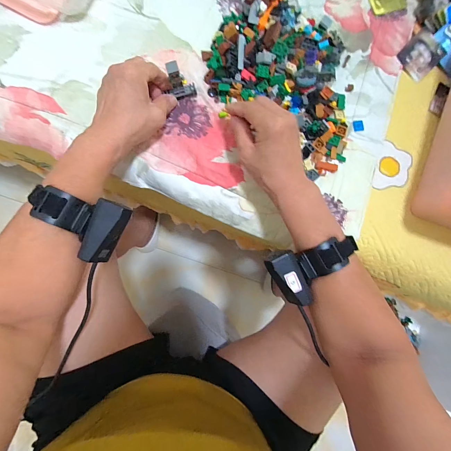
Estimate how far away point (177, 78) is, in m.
0.322
